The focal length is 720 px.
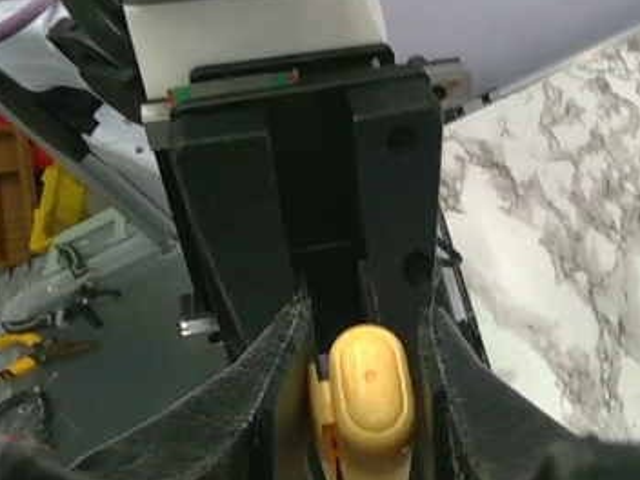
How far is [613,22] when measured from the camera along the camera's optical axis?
27.30 inches

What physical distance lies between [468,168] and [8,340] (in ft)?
1.79

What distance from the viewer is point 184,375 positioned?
684 millimetres

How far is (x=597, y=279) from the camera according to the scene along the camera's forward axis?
52.9 cm

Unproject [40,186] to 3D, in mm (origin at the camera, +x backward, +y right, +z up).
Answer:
(-2280, -848, 166)

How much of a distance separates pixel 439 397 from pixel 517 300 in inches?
18.95

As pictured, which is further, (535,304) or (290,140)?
(535,304)

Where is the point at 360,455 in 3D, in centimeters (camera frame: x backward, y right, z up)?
(-11.9, 0.7, -3.6)

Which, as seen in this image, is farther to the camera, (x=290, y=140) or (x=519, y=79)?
(x=519, y=79)

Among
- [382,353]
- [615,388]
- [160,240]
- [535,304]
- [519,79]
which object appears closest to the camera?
[382,353]

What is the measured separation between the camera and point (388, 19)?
0.67 metres

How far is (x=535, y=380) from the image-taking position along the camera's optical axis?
51.0cm

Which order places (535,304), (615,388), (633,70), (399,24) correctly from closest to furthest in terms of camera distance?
(615,388)
(535,304)
(633,70)
(399,24)

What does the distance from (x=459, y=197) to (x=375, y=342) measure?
53.7cm

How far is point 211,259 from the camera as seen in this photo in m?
0.17

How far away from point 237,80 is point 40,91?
367mm

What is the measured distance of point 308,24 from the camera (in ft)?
0.55

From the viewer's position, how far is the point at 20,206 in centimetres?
223.6

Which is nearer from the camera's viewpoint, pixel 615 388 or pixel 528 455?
pixel 528 455

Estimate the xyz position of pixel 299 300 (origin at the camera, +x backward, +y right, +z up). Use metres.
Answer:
(-0.164, -0.004, -0.014)

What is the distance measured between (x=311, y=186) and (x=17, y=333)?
0.75 m

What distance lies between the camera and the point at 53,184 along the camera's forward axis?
220.5 centimetres

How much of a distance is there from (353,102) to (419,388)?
0.215ft
